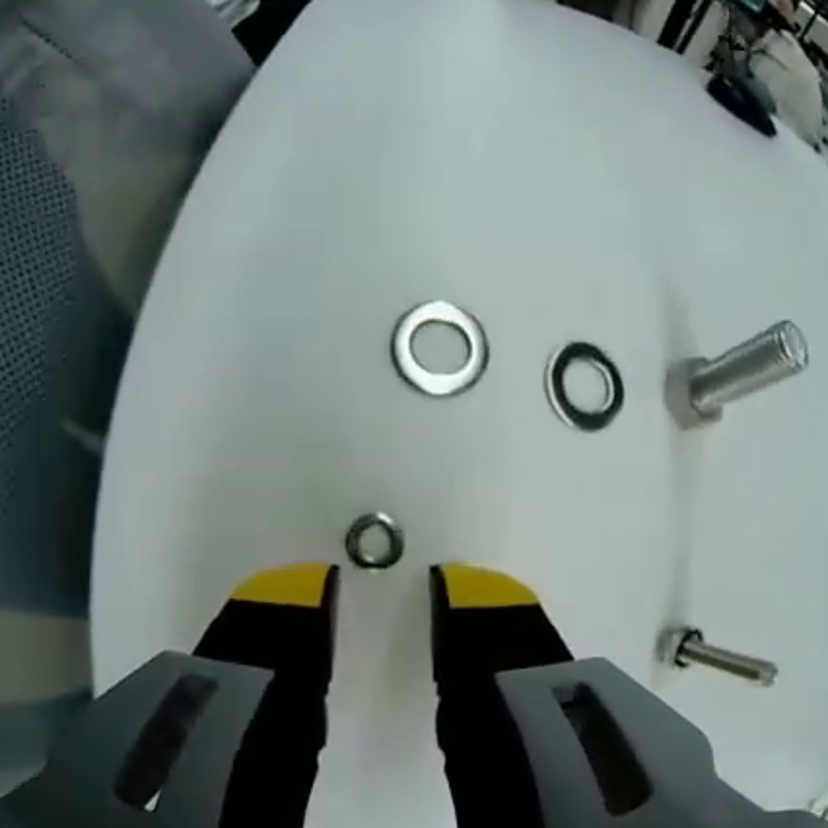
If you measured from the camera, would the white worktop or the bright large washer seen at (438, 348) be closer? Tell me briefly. The bright large washer, it seems.
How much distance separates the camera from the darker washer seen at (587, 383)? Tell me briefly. It's 146 mm away.
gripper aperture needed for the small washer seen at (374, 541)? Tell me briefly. I'd put it at 19 mm.
